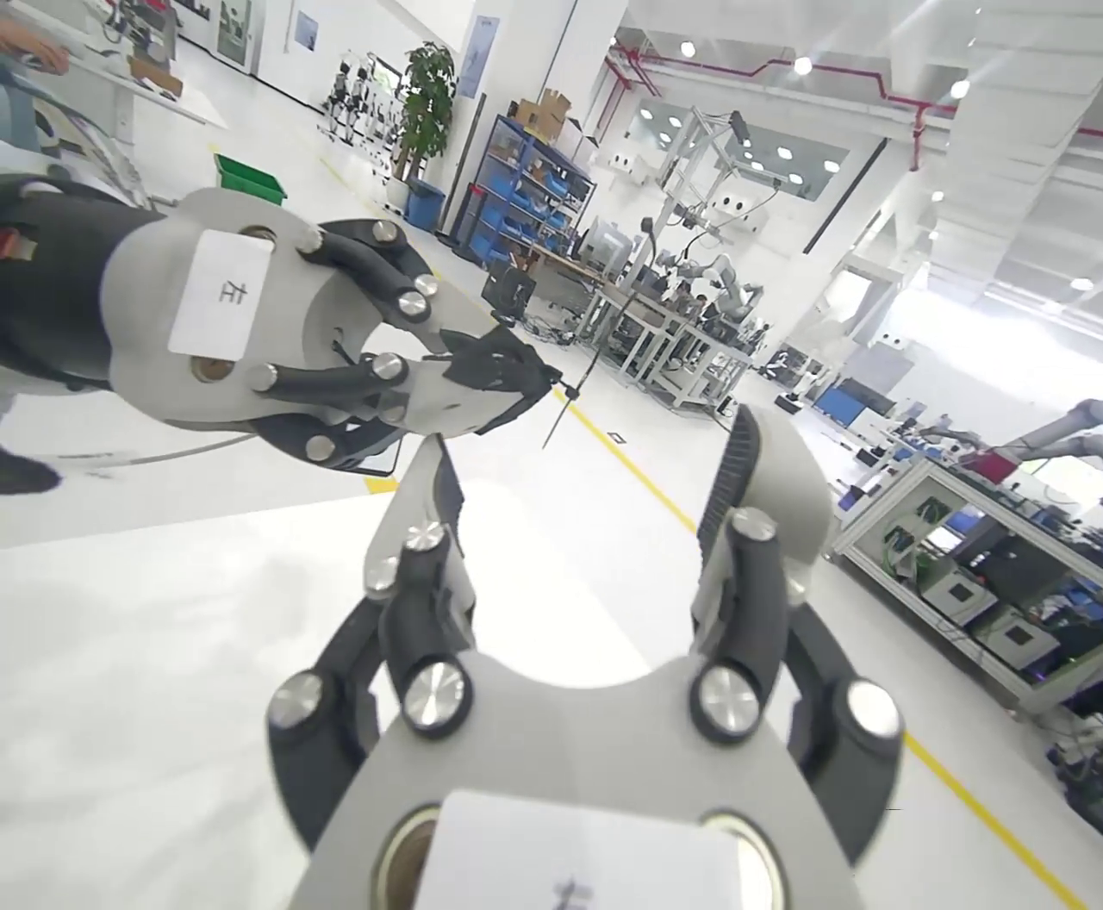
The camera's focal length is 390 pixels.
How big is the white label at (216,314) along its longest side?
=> about 3.9 centimeters
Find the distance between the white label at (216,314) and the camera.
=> about 11.3 centimeters
